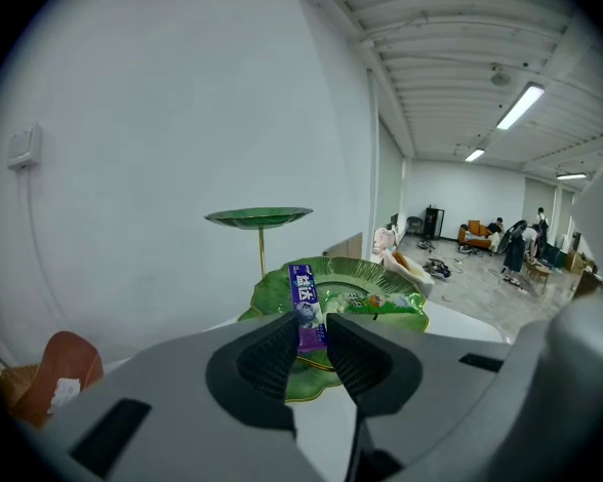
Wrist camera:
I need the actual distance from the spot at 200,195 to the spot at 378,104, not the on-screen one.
2.50m

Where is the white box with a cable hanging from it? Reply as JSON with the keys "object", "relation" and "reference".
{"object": "white box with a cable", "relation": "on", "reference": "wall"}

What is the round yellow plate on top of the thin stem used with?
The plate on the stem is green, not yellow.

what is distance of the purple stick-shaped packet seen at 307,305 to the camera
0.12m

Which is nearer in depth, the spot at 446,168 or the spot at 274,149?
The spot at 274,149

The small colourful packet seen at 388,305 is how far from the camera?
0.14m

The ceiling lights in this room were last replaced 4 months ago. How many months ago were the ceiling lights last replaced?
The ceiling lights were last replaced 4 months ago.

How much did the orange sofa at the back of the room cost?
Can't tell from the photo.

